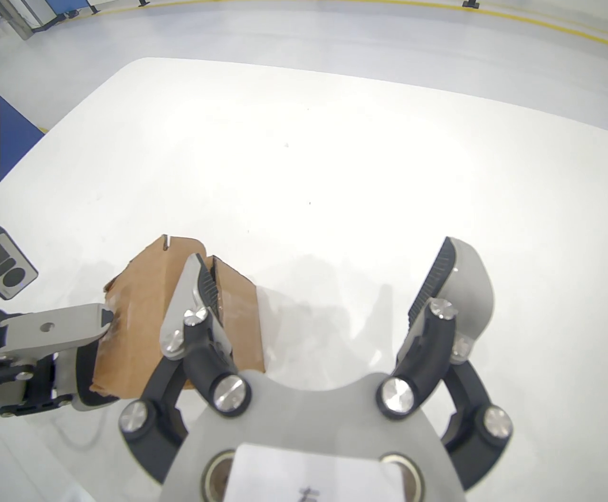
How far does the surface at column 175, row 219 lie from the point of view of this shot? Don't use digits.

twenty-eight centimetres

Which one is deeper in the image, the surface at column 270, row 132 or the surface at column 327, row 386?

the surface at column 270, row 132

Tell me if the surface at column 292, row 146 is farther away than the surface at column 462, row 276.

yep

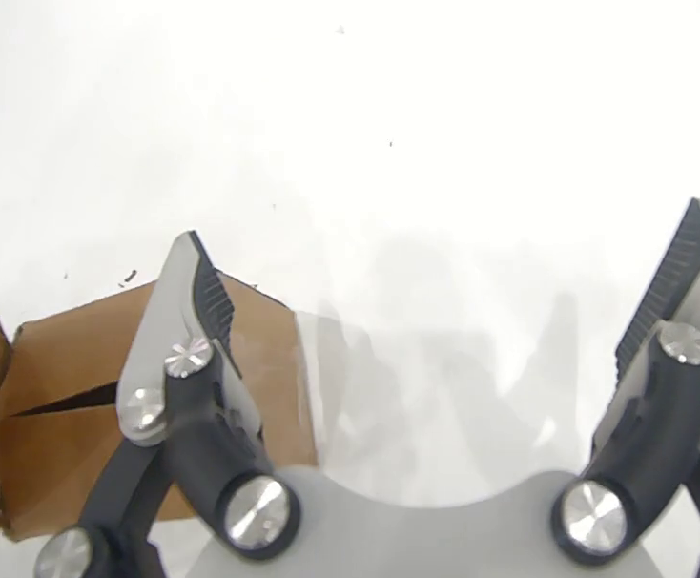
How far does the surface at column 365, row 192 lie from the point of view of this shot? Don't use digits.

twenty-six centimetres

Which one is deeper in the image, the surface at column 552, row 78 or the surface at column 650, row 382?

the surface at column 552, row 78

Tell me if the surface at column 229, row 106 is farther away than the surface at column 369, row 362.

yep

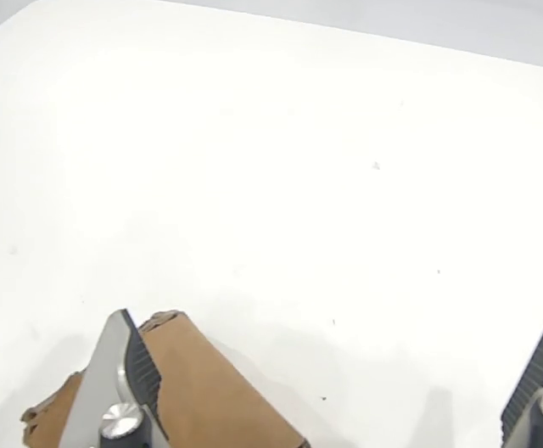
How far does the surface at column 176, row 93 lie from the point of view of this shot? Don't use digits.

forty-two centimetres

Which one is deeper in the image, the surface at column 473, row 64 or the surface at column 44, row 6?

the surface at column 44, row 6

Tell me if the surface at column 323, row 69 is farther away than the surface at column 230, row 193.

yep

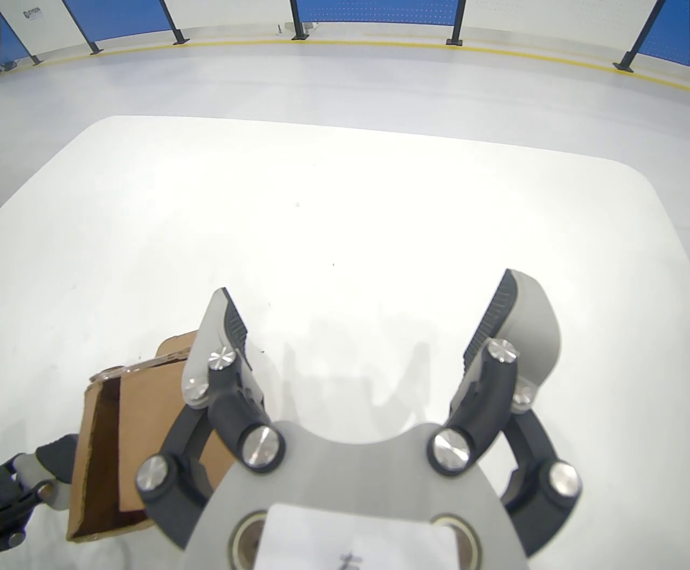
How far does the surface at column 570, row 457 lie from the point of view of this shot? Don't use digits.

eighteen centimetres

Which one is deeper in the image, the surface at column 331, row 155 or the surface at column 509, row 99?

the surface at column 509, row 99

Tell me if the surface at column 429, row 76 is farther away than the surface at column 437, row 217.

yep

